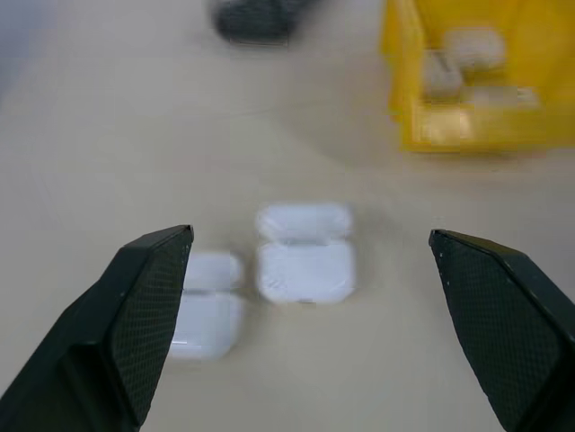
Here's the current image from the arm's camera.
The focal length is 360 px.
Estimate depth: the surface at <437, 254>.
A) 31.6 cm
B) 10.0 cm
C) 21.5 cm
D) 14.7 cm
B)
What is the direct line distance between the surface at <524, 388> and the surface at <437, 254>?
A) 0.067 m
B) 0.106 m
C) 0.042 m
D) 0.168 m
C)
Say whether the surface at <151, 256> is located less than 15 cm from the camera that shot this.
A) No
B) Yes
B)
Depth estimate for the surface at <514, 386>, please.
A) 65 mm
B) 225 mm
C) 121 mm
A)
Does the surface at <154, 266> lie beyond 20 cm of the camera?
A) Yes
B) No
B)
